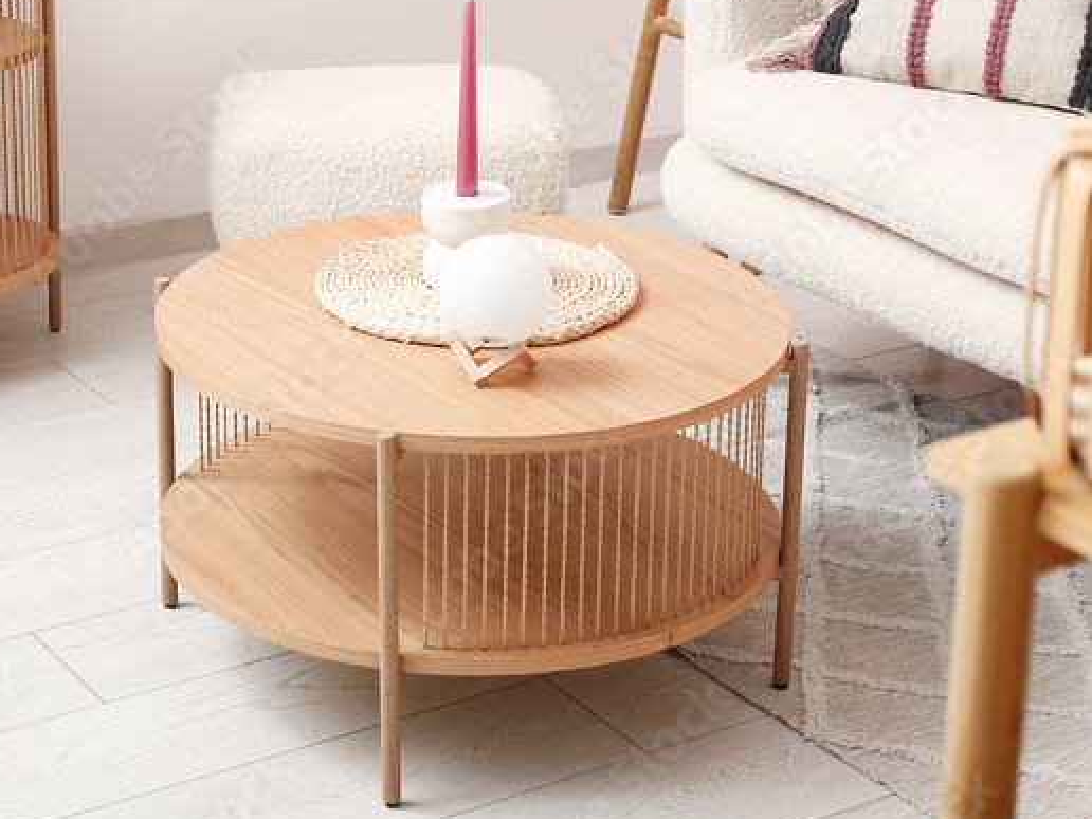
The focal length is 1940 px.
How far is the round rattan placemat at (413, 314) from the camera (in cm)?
218.0
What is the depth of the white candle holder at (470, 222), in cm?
211.3
